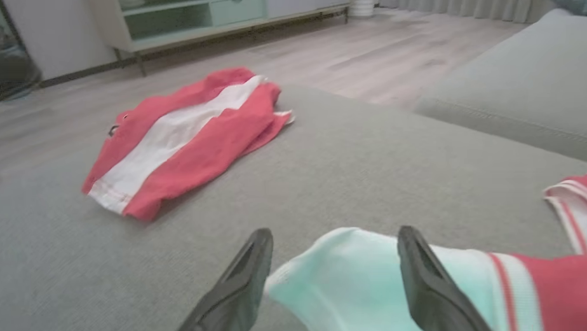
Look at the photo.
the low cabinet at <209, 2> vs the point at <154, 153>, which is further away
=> low cabinet at <209, 2>
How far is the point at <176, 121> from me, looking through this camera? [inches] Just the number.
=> 13.1
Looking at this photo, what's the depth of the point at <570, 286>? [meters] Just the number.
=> 0.111
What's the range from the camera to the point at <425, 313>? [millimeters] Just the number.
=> 73
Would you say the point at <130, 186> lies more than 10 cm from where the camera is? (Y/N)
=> Y
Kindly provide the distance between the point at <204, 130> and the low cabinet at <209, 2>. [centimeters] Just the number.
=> 209.5
